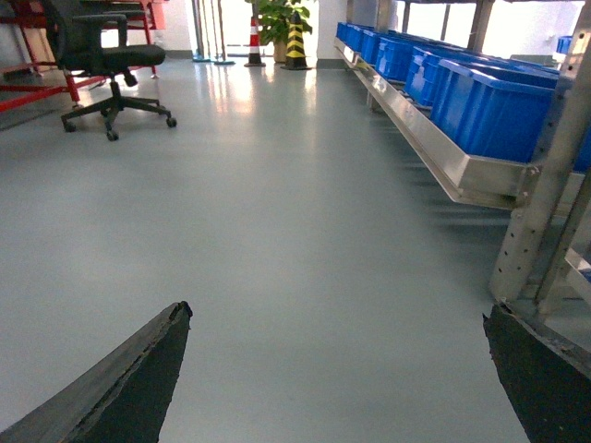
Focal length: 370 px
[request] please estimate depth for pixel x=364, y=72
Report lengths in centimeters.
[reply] 209
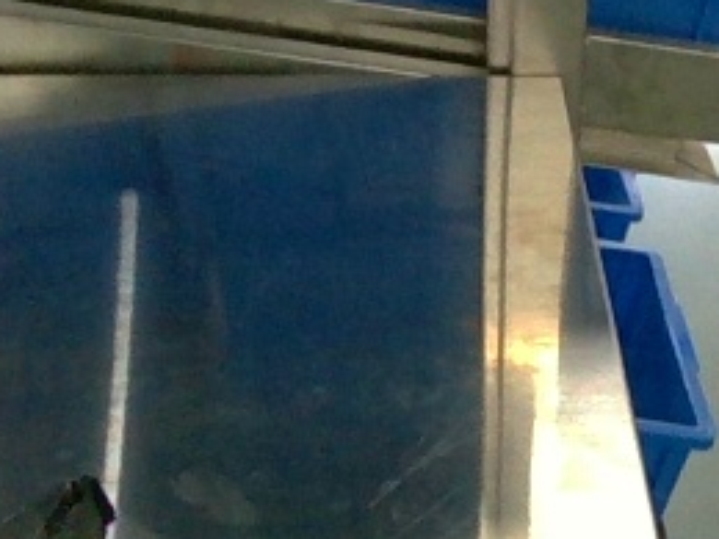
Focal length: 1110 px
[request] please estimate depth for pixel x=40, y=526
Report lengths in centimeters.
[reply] 10
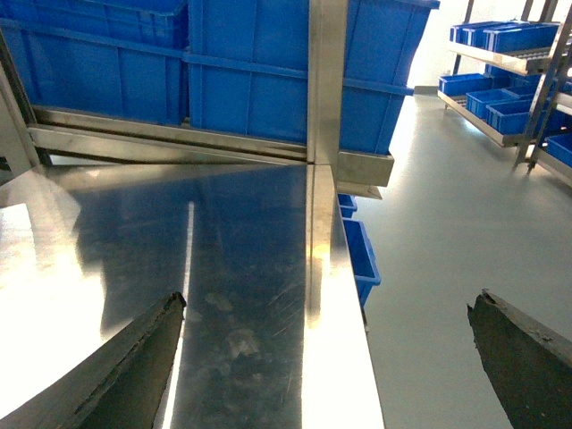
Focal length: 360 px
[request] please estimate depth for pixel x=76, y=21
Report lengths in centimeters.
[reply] 74
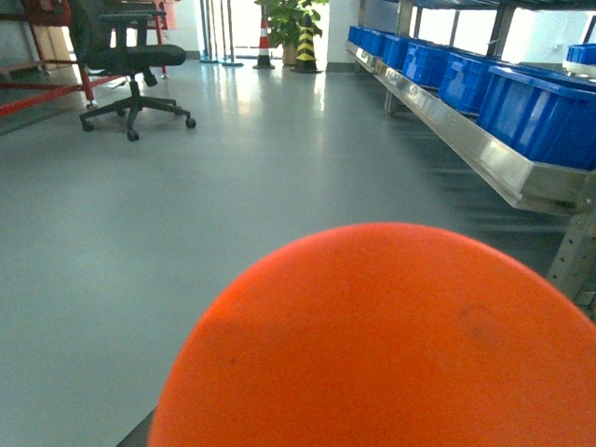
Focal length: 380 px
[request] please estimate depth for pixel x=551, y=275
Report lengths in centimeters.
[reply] 92
